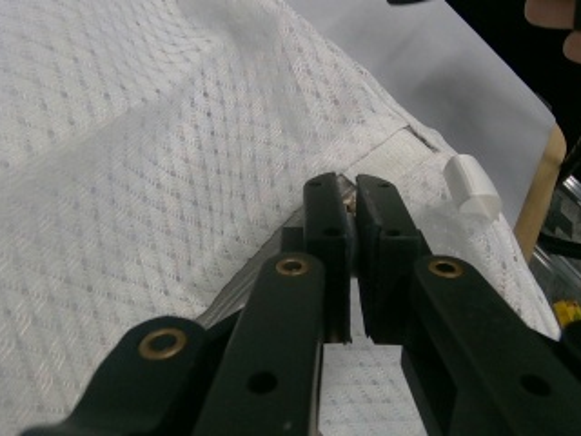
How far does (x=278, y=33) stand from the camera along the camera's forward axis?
0.156 m

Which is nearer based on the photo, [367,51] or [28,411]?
[28,411]

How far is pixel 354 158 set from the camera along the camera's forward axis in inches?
5.34

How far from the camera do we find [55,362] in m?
0.119

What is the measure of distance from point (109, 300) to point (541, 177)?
284 millimetres

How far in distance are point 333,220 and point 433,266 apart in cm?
2.5

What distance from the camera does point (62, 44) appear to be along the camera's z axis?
0.148 m

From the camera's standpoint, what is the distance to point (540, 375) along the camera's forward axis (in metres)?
0.049

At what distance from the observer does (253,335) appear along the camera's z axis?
0.060m

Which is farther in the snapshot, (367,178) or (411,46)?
(411,46)

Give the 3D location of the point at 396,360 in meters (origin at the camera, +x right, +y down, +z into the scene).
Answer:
(0.044, 0.059, 0.160)

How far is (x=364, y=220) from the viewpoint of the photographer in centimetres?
9.5

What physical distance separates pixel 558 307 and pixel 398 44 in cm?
126.8

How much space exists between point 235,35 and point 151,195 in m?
0.077

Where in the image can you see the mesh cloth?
[117,182]

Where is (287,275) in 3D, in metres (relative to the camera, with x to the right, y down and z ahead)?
(0.000, 0.011, 0.075)

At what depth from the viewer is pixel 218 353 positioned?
6.7 cm

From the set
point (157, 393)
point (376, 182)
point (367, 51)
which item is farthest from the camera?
point (367, 51)
